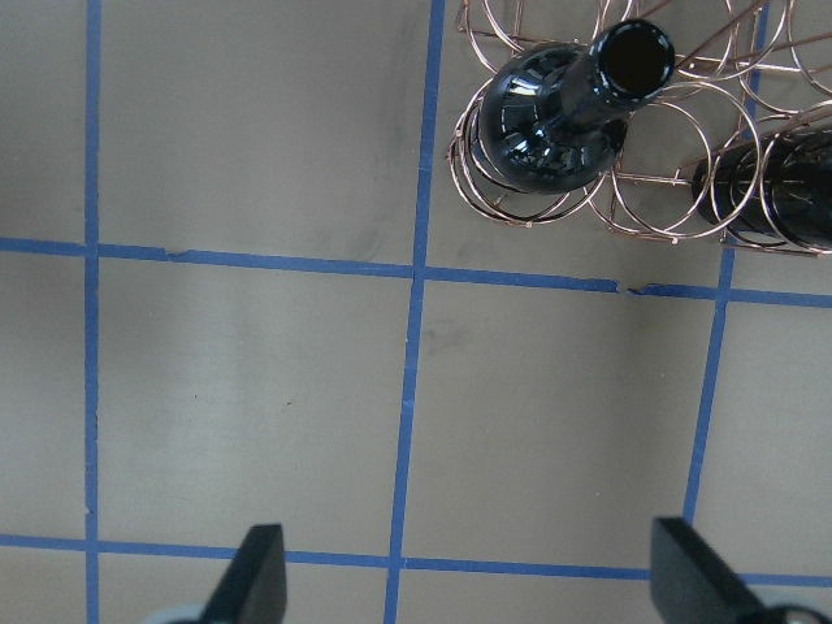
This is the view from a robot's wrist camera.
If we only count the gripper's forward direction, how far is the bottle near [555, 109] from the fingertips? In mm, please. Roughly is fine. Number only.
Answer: 103
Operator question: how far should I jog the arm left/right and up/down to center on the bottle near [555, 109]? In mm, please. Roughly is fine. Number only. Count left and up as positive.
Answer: -45, +134
